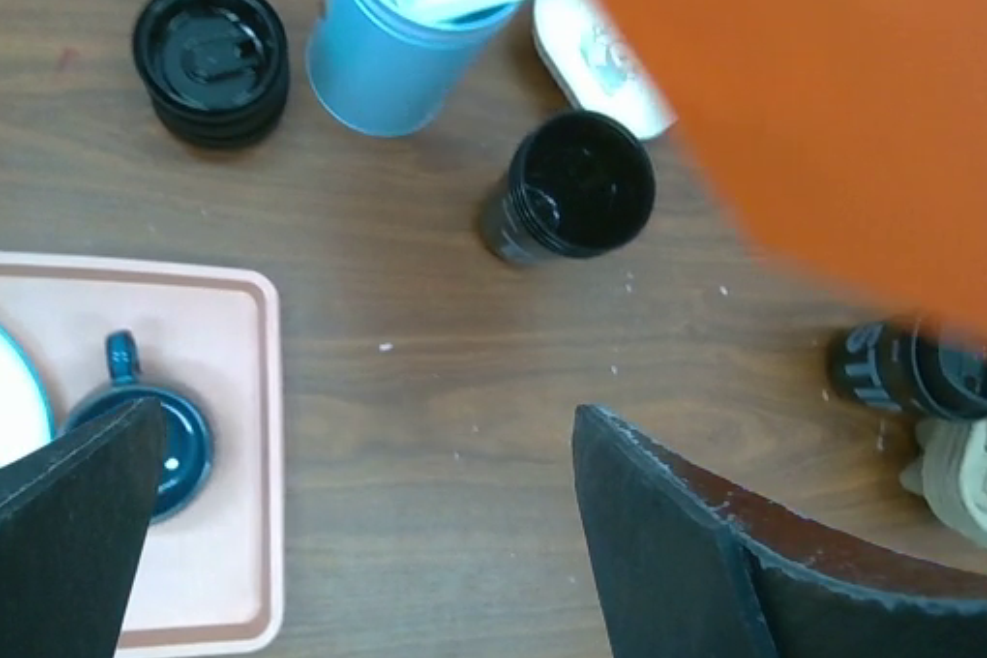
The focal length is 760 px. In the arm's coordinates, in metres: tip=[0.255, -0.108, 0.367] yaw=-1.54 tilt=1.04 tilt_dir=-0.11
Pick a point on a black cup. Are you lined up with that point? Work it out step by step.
Black cup: at (573, 198)
Where the gripper would land, going straight down: (260, 428)
Error right in the picture: about 0.209 m
Error up in the picture: about 0.160 m
Picture right, in the arm's axes = (cos(yaw), sin(yaw)) = (cos(-1.54), sin(-1.54)) = (0.031, -1.000)
Picture up, in the arm's axes = (-sin(yaw), cos(yaw)) = (1.000, 0.031)
Move = error right * picture right + error up * picture up = 0.209 * (0.031, -1.000) + 0.160 * (1.000, 0.031) = (0.166, -0.204) m
Target = tip + move = (0.255, -0.108) + (0.166, -0.204) = (0.421, -0.312) m
Distance to move = sqrt(0.166^2 + (-0.204)^2) = 0.263 m
Lined up (within 0.02 m)? 0.263 >= 0.02, so no
